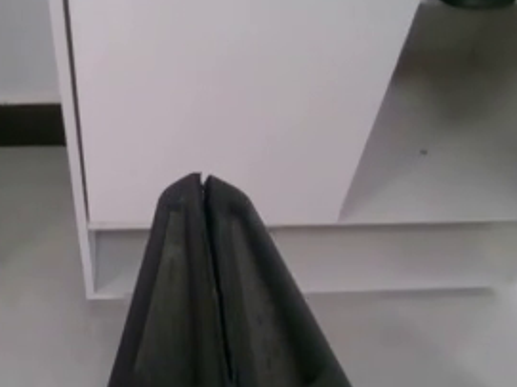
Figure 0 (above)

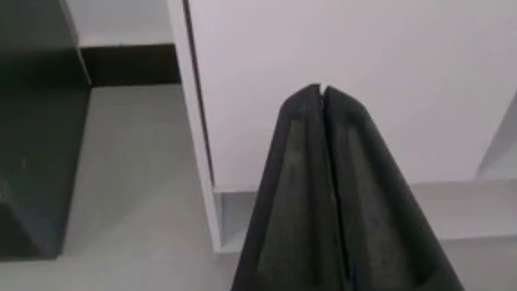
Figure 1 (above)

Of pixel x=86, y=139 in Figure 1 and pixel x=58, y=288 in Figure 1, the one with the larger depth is pixel x=86, y=139 in Figure 1.
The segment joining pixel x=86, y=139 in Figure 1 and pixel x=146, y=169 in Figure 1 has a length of 3 inches.
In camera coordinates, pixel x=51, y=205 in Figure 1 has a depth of 19 inches.
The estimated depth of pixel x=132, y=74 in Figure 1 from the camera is 23 inches.
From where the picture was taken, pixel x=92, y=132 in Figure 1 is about 22 inches away.
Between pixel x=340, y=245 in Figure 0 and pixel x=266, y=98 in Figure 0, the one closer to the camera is pixel x=266, y=98 in Figure 0.
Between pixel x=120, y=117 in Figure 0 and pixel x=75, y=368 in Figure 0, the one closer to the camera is pixel x=120, y=117 in Figure 0.
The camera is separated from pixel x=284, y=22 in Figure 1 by 11 inches.
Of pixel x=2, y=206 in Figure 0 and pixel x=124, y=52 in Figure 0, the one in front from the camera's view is pixel x=124, y=52 in Figure 0.
